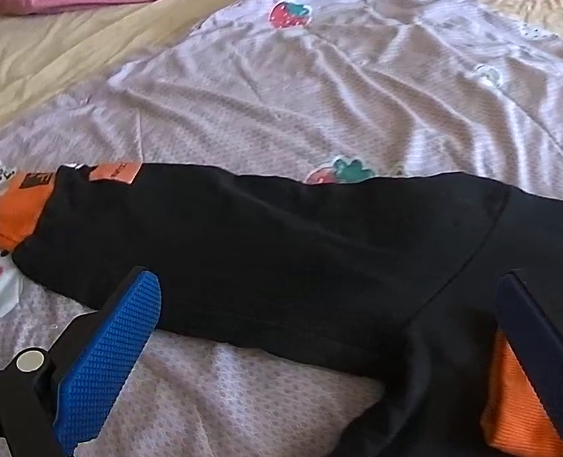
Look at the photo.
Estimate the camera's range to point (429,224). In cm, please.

It's roughly 25.8 cm from the lens.

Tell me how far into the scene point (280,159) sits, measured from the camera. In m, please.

It's roughly 0.322 m from the lens.

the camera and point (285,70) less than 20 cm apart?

no

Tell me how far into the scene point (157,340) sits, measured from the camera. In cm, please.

Estimated at 22.9 cm.

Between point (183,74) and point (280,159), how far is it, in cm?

Around 16.8 cm.

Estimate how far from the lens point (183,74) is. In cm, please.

Close to 40.5 cm.

